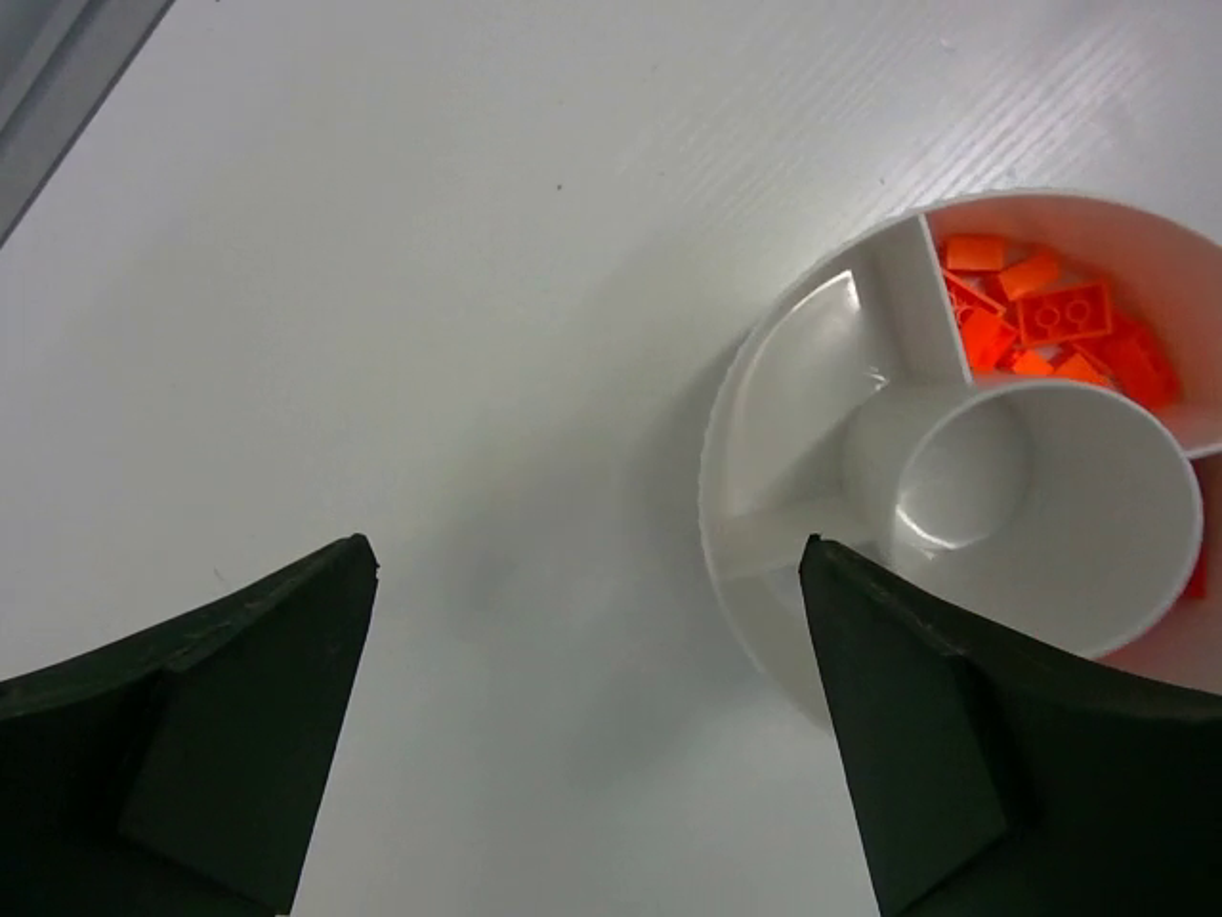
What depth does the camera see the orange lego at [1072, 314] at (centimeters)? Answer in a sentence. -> The depth of the orange lego at [1072, 314] is 21.8 centimeters.
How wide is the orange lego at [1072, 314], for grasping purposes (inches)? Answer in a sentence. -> The orange lego at [1072, 314] is approximately 0.6 inches in width.
